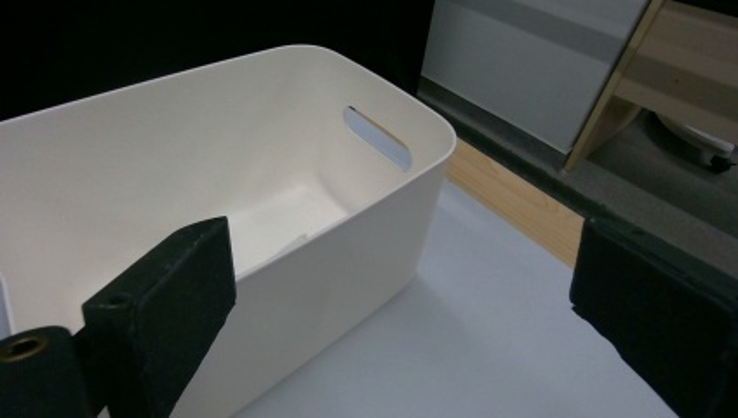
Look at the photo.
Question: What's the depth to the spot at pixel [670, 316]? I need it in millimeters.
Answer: 67 mm

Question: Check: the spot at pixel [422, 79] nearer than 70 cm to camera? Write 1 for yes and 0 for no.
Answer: 0

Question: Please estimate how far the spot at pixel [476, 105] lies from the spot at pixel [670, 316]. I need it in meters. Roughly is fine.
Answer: 1.62 m

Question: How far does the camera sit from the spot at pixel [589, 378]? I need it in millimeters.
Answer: 278 mm

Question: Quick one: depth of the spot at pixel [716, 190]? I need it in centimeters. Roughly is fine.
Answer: 139 cm

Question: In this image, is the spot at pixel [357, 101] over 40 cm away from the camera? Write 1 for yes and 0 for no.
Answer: 0

